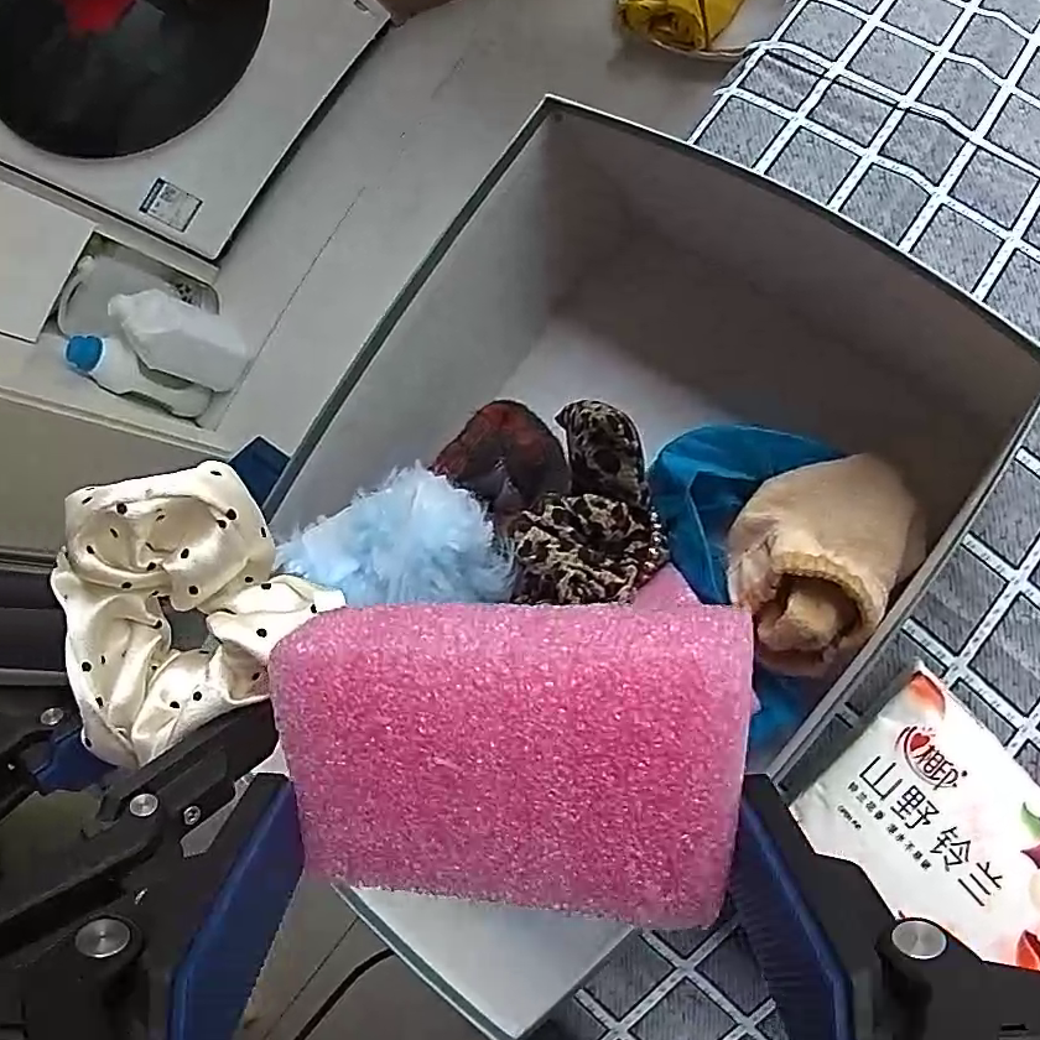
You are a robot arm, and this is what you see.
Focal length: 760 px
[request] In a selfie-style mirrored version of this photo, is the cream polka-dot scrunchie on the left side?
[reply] No.
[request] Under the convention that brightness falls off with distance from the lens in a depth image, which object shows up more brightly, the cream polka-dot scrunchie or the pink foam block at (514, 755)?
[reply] The pink foam block.
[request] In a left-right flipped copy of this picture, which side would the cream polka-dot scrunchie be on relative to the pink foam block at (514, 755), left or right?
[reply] Right.
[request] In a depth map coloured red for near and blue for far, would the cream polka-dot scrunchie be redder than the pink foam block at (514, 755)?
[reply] No.
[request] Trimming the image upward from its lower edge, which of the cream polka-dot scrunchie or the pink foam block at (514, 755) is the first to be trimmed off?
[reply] The pink foam block.
